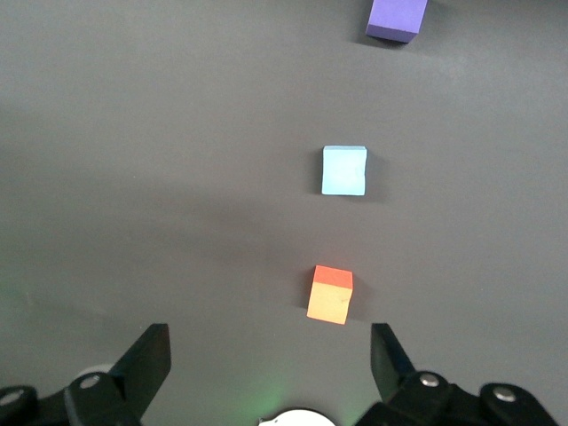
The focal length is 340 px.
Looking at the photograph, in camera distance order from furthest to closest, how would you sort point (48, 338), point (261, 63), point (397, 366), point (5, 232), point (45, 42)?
point (48, 338)
point (5, 232)
point (45, 42)
point (261, 63)
point (397, 366)

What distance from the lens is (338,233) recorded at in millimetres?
551

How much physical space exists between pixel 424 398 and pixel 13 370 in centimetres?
95.1

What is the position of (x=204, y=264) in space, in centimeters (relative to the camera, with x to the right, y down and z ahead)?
(-14.3, 8.7, 60.3)

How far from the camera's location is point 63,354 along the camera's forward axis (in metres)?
0.71

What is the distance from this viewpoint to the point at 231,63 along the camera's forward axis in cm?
50.9

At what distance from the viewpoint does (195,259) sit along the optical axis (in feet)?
1.98

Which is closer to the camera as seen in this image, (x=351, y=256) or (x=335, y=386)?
(x=351, y=256)

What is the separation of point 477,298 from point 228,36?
55.6cm

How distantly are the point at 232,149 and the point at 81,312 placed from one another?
0.46 meters

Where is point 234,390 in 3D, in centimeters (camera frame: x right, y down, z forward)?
(-10.1, 34.5, 66.6)

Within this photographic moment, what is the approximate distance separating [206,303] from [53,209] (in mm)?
328

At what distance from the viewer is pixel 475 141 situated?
1.589 ft

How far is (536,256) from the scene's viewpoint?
0.51 metres

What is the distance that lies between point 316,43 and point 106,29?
12.84 inches

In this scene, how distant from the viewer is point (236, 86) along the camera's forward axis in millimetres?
516

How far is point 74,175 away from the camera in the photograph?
0.60 metres

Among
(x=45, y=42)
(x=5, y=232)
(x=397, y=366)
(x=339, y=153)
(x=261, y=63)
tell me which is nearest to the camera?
(x=397, y=366)

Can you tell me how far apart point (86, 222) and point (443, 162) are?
61.0cm

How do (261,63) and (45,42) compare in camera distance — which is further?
(45,42)

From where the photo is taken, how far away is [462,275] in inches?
21.11

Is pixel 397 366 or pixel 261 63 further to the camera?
pixel 261 63

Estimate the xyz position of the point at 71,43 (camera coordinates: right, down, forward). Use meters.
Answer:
(-0.340, -0.270, 0.538)
